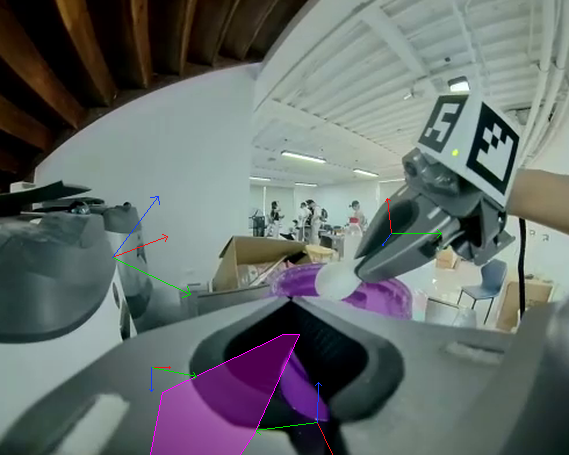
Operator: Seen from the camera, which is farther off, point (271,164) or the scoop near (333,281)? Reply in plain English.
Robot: Point (271,164) is the farther one.
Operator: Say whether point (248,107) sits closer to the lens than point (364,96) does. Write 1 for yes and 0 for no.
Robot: 1
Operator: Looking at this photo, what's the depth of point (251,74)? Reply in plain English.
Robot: About 1.27 m from the camera.
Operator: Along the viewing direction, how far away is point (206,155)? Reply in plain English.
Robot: It's 1.23 m away.
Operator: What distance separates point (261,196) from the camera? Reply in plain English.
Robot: Roughly 5.66 m from the viewpoint.
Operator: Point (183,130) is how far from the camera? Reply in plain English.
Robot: About 1.08 m from the camera.
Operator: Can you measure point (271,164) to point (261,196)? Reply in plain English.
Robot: roughly 1.38 m
